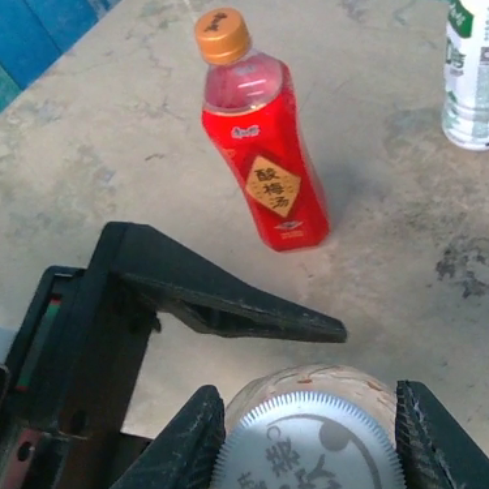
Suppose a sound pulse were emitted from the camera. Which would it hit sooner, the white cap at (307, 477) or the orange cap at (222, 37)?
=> the white cap
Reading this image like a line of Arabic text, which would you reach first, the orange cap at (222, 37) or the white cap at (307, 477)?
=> the white cap
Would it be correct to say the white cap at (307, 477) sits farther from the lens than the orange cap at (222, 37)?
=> no
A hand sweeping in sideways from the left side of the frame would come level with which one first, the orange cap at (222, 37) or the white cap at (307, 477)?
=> the orange cap
